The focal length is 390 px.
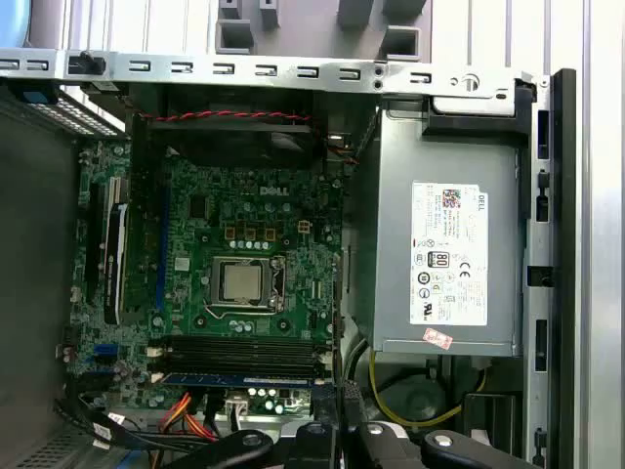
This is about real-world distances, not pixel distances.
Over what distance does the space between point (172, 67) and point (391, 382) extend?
1.009 feet

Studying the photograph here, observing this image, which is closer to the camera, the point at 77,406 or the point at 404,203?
the point at 404,203

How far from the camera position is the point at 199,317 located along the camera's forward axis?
349 mm

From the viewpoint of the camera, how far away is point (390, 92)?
0.204m

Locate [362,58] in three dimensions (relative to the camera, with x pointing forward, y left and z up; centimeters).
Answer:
(37.9, -5.1, 17.7)

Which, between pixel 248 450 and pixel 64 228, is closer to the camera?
pixel 248 450

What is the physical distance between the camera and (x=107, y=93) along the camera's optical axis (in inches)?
8.79

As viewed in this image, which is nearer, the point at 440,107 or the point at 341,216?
the point at 440,107

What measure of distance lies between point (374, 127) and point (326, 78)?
0.047 m

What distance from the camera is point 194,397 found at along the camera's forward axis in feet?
1.093

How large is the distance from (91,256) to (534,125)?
356 mm

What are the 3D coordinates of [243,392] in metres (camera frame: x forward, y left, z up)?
(0.338, 0.058, -0.134)

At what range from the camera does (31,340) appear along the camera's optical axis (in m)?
0.305

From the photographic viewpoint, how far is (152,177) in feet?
1.052

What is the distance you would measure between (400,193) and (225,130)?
0.104 metres

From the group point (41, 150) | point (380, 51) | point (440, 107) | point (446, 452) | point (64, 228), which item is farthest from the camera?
point (380, 51)

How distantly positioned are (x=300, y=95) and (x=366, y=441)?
0.173 metres

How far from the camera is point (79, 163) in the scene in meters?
0.356

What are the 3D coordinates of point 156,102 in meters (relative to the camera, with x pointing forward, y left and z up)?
(0.220, 0.088, 0.078)

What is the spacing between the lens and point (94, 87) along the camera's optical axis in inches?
8.47

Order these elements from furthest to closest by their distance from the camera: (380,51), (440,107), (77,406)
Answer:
1. (380,51)
2. (77,406)
3. (440,107)

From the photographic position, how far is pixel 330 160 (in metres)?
0.334

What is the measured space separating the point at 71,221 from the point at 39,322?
92mm
